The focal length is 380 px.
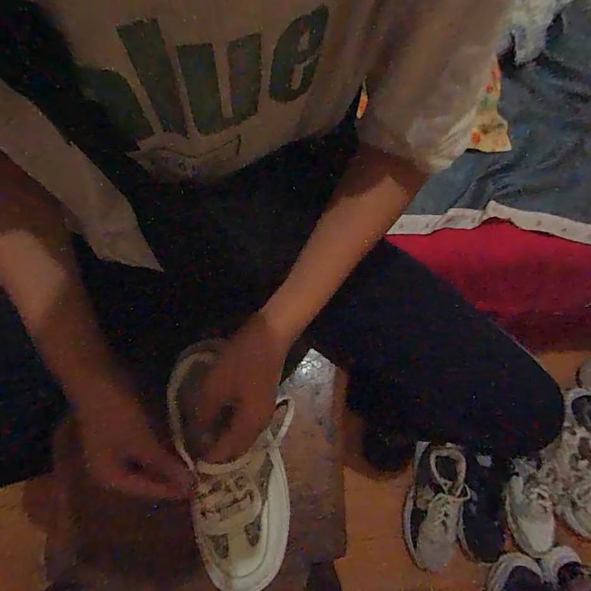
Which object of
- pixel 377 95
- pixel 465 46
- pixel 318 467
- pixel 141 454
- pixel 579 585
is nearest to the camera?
pixel 465 46

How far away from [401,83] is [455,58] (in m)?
0.034

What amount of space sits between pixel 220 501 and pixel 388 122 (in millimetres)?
355

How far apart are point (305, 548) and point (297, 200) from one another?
381 millimetres

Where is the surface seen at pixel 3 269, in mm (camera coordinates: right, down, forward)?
(-246, -22, 321)

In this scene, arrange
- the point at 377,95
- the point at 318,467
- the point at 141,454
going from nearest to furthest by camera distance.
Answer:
the point at 377,95 < the point at 141,454 < the point at 318,467

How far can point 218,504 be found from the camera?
0.357 meters

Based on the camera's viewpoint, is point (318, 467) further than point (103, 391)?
Yes

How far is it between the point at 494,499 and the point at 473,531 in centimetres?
8.1

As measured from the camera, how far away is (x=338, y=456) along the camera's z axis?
1.521 ft

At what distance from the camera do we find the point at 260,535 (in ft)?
1.220

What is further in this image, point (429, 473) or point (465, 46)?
point (429, 473)

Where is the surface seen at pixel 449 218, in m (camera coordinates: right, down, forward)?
(0.235, -0.117, 0.582)

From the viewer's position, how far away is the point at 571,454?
80.2 cm

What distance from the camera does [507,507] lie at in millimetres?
820

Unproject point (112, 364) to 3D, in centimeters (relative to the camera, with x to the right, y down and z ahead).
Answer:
(-17.4, 6.6, 36.3)

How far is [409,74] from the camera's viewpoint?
9.29 inches

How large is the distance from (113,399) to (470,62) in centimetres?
38.1

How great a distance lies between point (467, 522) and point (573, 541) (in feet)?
0.762

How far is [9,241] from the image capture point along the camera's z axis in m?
0.322

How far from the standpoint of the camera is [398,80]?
0.794 feet

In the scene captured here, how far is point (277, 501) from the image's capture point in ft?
1.285

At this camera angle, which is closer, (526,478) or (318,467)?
(318,467)
